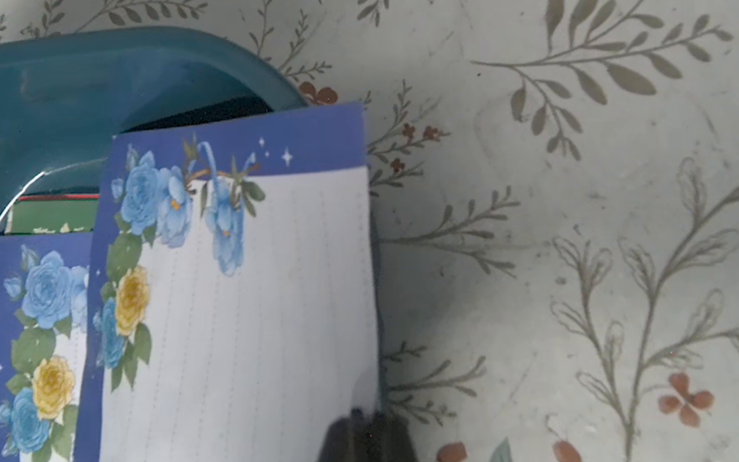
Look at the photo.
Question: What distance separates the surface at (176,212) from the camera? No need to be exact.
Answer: 14 centimetres.

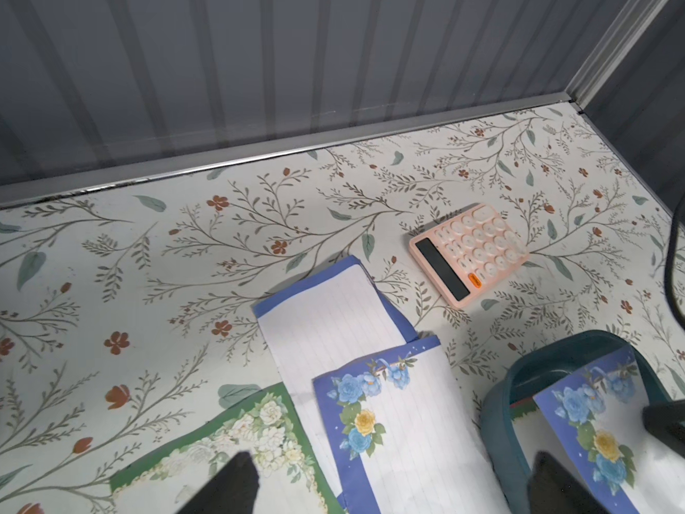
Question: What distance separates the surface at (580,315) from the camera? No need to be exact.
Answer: 36 centimetres.

